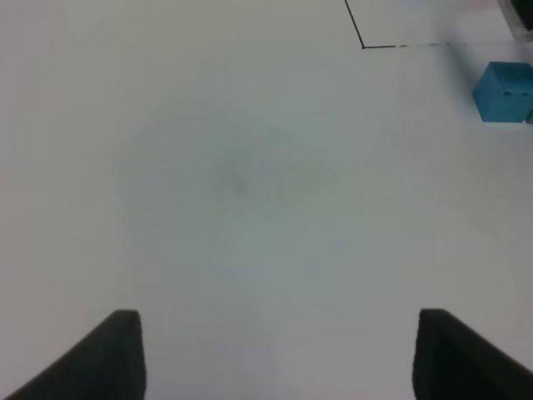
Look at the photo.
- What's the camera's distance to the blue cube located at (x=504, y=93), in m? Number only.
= 0.450
